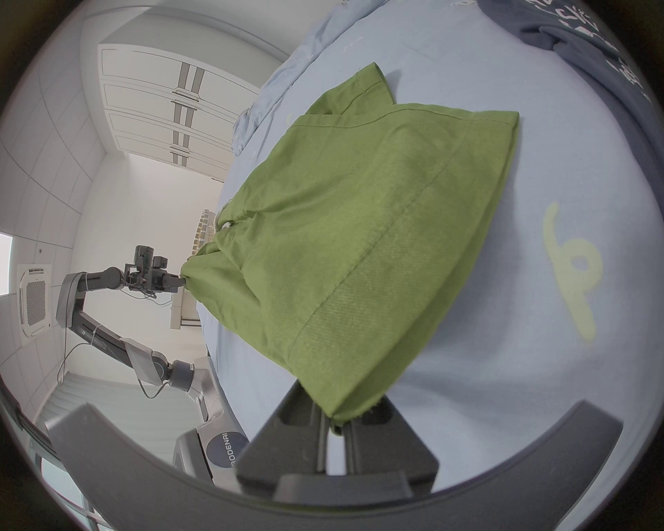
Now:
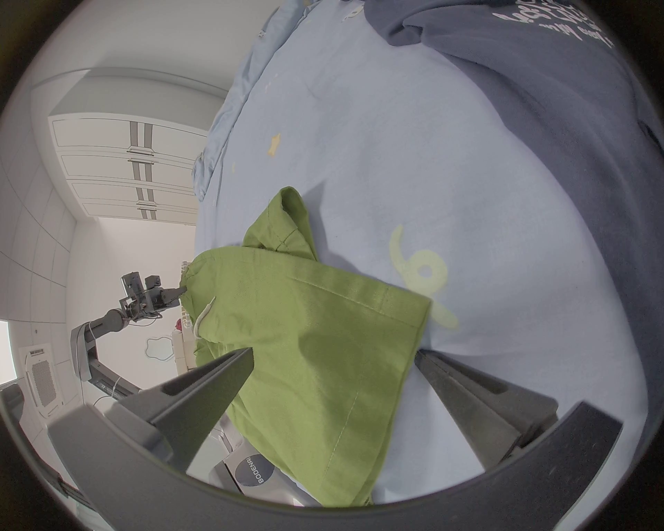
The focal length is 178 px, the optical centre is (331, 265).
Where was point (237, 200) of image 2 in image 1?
hidden
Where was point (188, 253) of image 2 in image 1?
[211, 207]
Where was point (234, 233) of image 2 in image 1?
hidden
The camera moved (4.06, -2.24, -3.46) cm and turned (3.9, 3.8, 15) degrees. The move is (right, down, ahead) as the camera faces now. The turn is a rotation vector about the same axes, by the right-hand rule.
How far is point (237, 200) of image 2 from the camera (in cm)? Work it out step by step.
Match in image 1: hidden, so can't triangulate
Depth by eye ≈ 27.3 cm
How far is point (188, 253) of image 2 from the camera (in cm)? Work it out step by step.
Match in image 1: (211, 207)
Lens distortion: too large to triangulate
Depth by eye ≈ 220.8 cm
